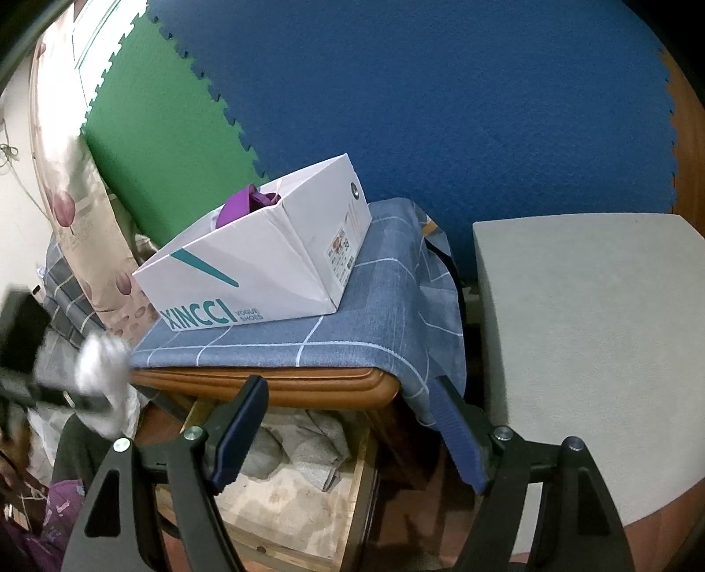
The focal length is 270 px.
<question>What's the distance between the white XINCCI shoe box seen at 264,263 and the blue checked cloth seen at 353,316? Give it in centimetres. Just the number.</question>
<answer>9.4</answer>
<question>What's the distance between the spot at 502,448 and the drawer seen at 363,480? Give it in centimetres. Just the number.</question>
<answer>27.3</answer>
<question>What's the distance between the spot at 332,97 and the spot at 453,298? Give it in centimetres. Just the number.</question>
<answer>41.4</answer>
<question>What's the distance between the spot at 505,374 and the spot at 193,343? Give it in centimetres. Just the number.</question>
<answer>34.1</answer>
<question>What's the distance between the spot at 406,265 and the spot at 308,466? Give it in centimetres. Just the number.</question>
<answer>32.0</answer>
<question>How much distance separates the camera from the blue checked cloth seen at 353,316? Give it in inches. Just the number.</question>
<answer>9.6</answer>
